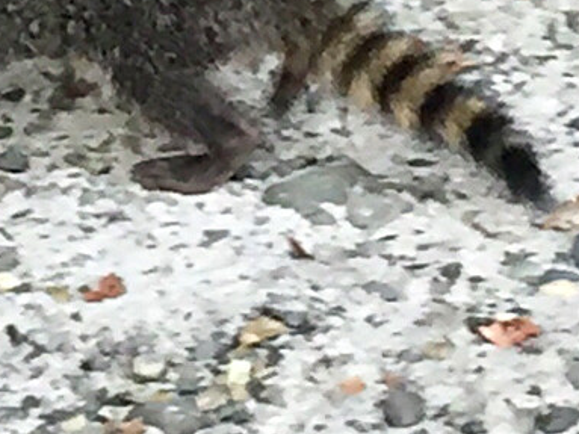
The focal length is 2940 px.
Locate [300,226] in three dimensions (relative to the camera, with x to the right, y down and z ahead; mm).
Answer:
(16, 13, 4492)

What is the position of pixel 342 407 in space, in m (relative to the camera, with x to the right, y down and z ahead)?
(0.07, 0.27, 4.18)

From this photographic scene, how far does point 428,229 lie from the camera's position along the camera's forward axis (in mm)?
4493

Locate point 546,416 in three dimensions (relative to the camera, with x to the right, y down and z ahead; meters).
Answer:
(0.36, 0.28, 4.16)

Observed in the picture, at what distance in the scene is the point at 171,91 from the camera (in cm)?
446

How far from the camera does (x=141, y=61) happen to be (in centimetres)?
445

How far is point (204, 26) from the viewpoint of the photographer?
4.43m

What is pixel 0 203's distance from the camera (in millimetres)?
4559

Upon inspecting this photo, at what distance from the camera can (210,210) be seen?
14.8 feet

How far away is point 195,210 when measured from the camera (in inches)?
178

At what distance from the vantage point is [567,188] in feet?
15.0

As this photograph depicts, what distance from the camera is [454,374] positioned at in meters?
4.24
